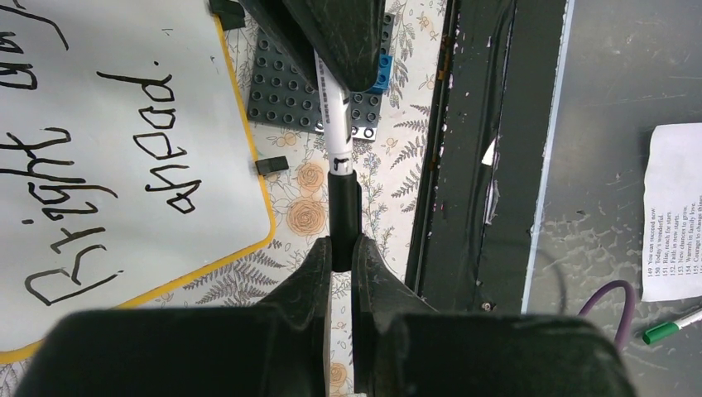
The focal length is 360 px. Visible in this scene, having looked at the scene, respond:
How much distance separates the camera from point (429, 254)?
0.39m

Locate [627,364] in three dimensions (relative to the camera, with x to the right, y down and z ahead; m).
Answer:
(0.336, 0.199, 0.430)

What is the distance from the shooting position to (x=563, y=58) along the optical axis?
1.266 feet

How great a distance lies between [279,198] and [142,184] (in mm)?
137

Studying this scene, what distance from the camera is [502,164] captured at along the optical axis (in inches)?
15.20

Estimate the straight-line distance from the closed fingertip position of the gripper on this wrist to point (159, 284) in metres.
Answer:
0.16

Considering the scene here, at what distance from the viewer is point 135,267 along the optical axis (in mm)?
229

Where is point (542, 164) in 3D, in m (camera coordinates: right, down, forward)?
(0.211, -0.042, 0.393)

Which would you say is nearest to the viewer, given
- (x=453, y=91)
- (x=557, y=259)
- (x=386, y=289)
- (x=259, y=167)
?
(x=386, y=289)

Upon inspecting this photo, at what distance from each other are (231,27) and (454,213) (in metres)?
0.29

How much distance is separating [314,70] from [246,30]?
0.27 metres

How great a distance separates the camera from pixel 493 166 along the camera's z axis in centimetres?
38.5

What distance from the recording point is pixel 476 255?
0.39 meters

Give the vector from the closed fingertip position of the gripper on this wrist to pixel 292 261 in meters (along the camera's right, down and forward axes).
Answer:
(-0.059, 0.043, 0.216)

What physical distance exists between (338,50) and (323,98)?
0.02 meters

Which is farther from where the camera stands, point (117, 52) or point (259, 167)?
point (259, 167)

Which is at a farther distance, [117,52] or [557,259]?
[557,259]

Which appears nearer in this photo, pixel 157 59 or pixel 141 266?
pixel 141 266

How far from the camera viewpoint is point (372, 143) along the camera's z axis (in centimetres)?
36.7

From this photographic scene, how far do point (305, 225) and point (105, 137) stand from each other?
0.19 metres

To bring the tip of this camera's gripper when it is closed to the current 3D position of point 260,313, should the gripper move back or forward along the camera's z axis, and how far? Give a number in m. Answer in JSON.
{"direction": "back", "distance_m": 0.113}

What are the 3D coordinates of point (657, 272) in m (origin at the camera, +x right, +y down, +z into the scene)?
(0.367, 0.085, 0.423)

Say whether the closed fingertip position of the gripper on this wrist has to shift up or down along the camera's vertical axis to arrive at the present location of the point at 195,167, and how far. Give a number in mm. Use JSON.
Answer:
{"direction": "up", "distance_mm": 46}

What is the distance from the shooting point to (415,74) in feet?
1.21

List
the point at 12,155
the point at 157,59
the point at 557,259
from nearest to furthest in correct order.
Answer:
the point at 12,155
the point at 157,59
the point at 557,259

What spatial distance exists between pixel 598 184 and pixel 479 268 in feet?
0.56

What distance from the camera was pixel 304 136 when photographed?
0.36 metres
